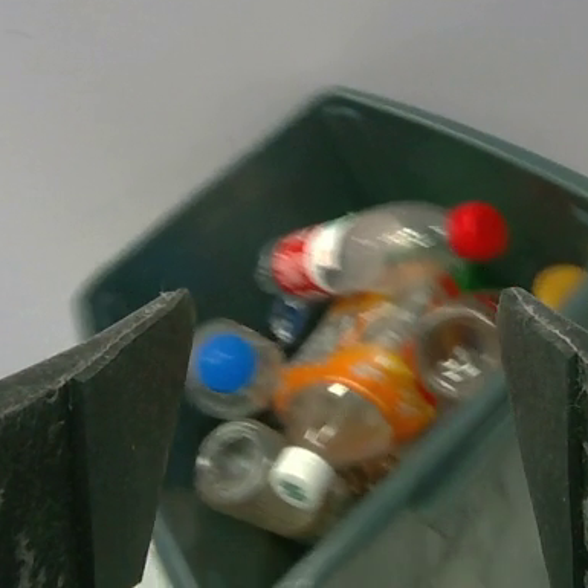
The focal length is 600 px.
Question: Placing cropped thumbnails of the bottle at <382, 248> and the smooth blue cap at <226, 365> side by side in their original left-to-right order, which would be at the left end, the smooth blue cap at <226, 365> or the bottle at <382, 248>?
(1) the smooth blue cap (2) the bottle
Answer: (1) the smooth blue cap

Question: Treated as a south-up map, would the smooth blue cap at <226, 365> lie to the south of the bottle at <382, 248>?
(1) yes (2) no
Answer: (2) no

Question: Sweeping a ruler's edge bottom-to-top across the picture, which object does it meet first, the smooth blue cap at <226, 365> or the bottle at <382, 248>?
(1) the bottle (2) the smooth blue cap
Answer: (2) the smooth blue cap

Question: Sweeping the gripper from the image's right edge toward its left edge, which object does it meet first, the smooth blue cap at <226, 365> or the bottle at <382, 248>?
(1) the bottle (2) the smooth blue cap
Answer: (1) the bottle

